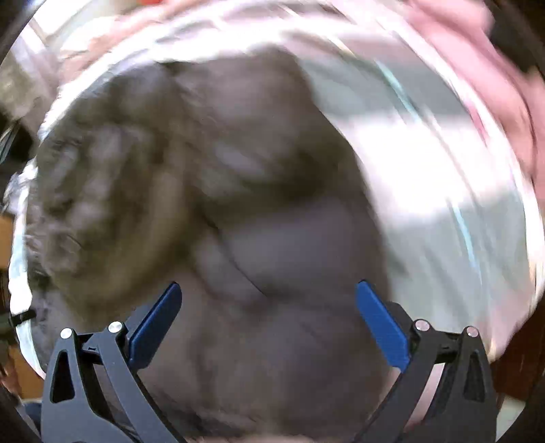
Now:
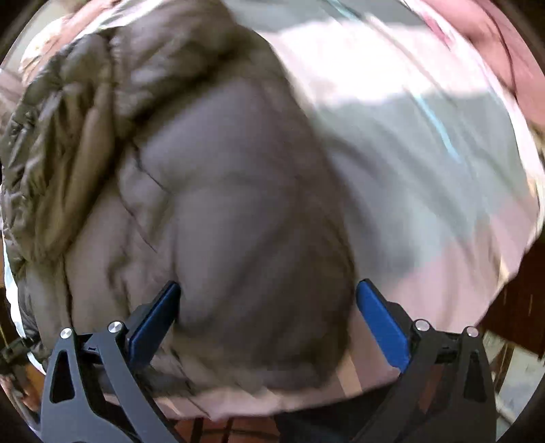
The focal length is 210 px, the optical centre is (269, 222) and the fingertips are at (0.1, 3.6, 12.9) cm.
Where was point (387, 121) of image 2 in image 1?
[431, 239]
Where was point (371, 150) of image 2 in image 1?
[413, 262]
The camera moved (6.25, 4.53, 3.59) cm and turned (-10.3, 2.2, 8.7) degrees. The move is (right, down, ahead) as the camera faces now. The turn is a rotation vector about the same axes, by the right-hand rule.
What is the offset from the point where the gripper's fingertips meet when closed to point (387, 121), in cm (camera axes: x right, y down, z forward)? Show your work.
Match in image 1: (431, 239)
Lens distortion: too large to triangulate
Depth ≈ 14.1 cm
Right of the camera ≈ 9.9 cm
Down from the camera ≈ -8.5 cm
From the fingertips = (right, down, depth) - fingertips = (9.9, -8.5, 14.1) - (0.1, 3.6, 12.9) = (9.8, -12.1, 1.2) cm
Would closing now pinch that exact spot? no
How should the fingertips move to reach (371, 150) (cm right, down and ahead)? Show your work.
Match in image 1: (413, 262)
Lens distortion: too large to triangulate
Depth ≈ 14.0 cm
Right of the camera ≈ 7.8 cm
Down from the camera ≈ -5.5 cm
From the fingertips = (right, down, depth) - fingertips = (7.8, -5.5, 14.0) - (0.1, 3.6, 12.9) = (7.7, -9.1, 1.1) cm
Would closing now pinch that exact spot? no
